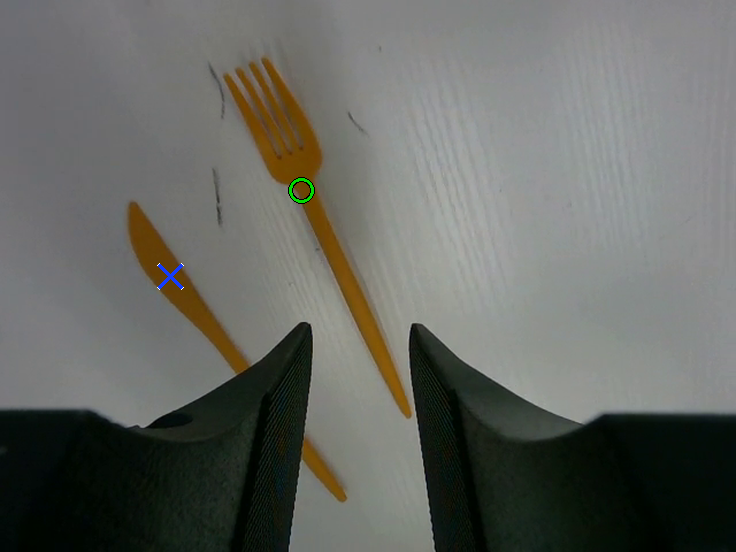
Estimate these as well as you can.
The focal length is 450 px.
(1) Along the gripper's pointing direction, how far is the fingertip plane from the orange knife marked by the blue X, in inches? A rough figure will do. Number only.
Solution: 2
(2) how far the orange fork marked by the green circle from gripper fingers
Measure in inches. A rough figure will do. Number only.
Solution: 3
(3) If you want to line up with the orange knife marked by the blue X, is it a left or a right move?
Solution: left
